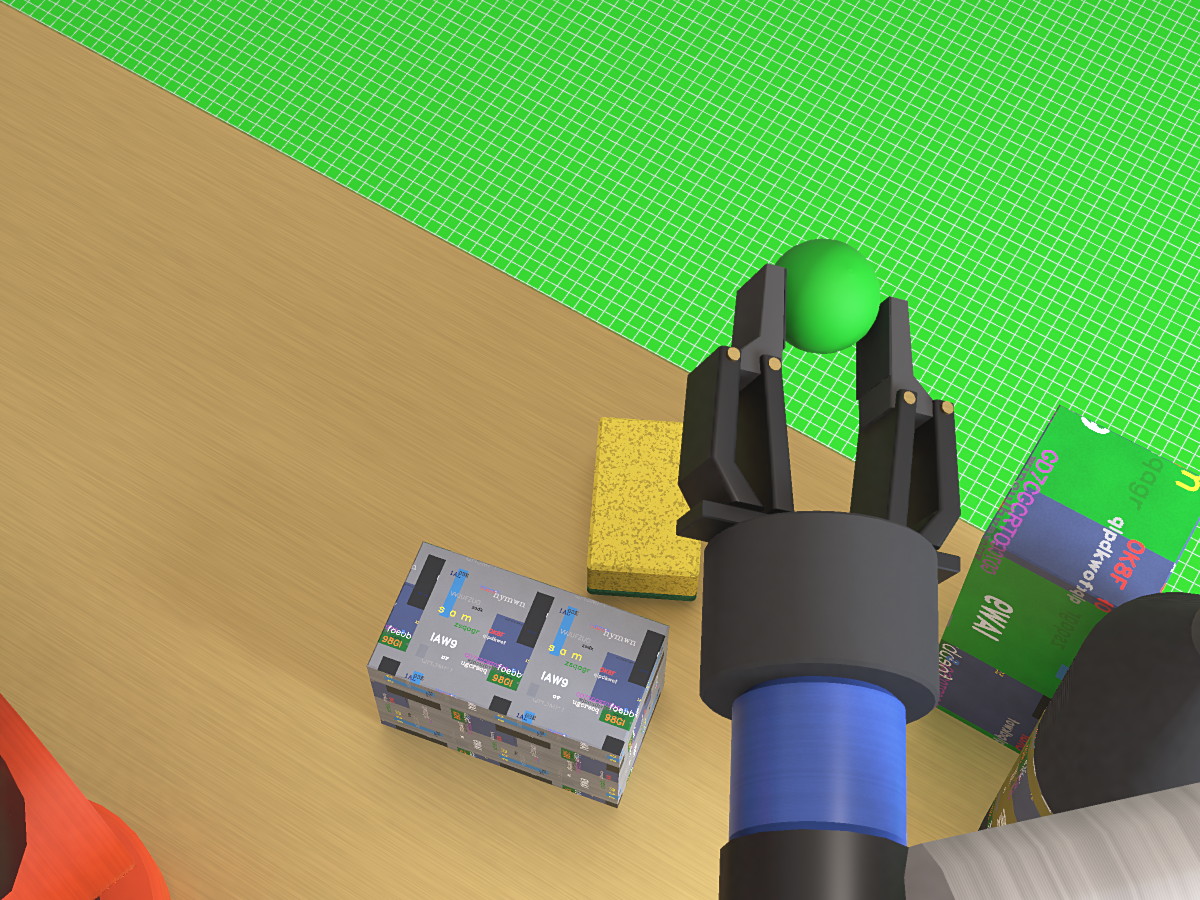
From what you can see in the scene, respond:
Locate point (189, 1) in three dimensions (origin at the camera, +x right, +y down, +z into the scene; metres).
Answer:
(-0.398, -0.435, 2.018)

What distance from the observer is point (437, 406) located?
111.2 centimetres

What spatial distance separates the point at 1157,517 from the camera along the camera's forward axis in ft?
2.861

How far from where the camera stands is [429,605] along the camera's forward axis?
97.4 centimetres

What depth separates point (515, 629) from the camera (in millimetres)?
968

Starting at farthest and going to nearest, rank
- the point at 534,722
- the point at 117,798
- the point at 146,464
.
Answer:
the point at 146,464, the point at 117,798, the point at 534,722

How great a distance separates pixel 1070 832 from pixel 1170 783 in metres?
0.253

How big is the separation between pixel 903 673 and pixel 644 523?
1.370 feet

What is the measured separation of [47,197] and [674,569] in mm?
426

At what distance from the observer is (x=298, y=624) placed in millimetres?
1055

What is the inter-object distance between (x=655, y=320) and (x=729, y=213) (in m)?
0.133

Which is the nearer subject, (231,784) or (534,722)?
(534,722)

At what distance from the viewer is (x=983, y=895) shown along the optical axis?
51.6 centimetres

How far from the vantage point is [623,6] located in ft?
6.620

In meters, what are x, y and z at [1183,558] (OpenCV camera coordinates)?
(0.491, 0.091, 1.753)

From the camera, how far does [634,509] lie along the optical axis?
3.437 ft

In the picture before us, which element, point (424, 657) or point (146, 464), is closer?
point (424, 657)
